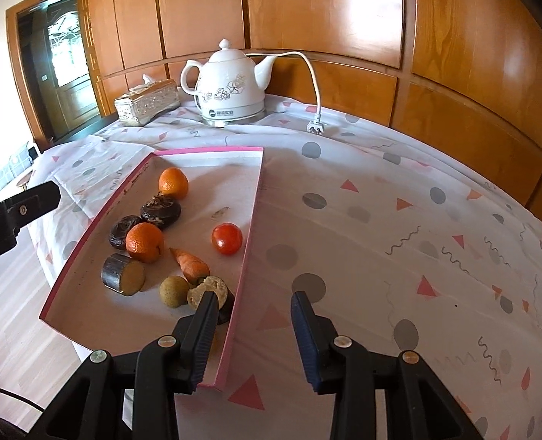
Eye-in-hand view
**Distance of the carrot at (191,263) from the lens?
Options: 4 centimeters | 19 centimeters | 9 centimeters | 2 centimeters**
19 centimeters

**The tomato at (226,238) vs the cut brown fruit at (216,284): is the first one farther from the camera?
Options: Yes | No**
Yes

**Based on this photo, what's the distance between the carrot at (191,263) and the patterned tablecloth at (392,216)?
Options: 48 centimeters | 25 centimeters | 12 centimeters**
25 centimeters

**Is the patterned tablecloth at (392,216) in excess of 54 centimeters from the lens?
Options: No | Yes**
No

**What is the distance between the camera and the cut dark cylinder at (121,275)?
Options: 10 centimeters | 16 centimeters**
16 centimeters

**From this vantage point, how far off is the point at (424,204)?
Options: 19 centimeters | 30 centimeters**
30 centimeters

